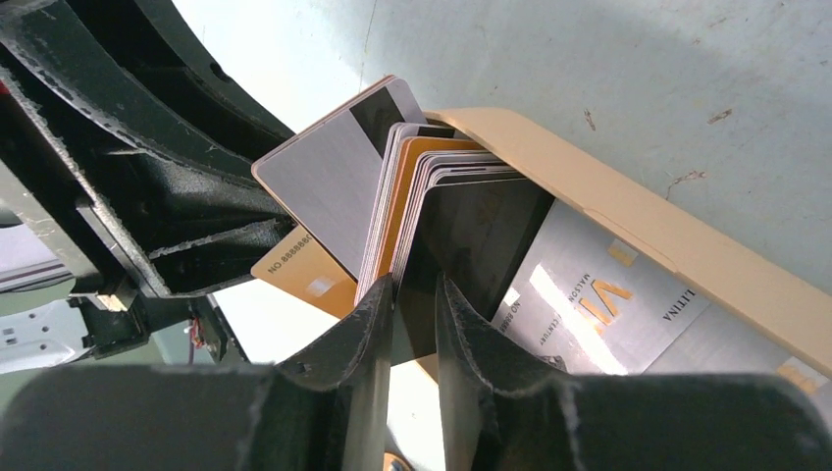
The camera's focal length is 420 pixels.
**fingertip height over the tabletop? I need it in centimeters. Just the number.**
5.3

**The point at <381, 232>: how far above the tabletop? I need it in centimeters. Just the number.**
6.1

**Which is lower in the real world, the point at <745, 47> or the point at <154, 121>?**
point at <745, 47>

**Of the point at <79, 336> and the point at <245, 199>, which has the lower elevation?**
point at <245, 199>

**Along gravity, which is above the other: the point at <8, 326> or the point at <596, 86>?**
point at <8, 326>

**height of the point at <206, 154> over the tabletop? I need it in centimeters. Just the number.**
9.8

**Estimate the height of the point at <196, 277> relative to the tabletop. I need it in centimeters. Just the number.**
10.3

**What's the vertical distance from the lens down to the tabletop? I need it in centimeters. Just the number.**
14.5

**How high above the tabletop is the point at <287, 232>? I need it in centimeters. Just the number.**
7.6

